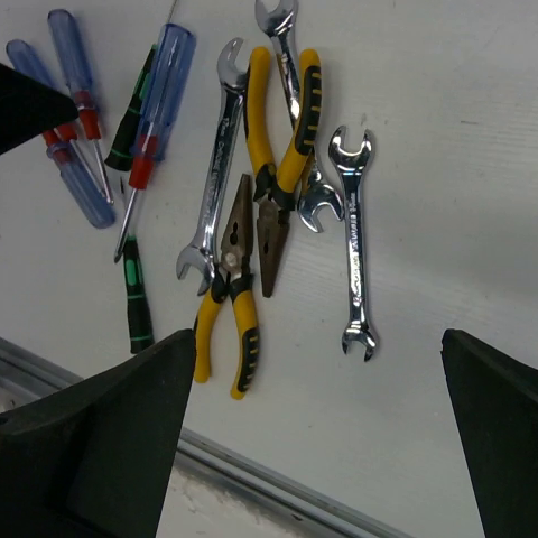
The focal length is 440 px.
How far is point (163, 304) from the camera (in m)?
0.364
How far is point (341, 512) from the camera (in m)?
0.324
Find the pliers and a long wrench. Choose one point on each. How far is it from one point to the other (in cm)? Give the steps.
Pliers: pixel (235, 247), depth: about 31.2 cm
Long wrench: pixel (198, 254), depth: about 33.4 cm
Difference across the image: about 3.3 cm
Depth difference = 33.4 - 31.2 = 2.2 cm
Distance = sqrt(difference across the image^2 + depth difference^2) = sqrt(3.3^2 + 2.2^2) = 4.0 cm
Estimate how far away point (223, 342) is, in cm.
34.3
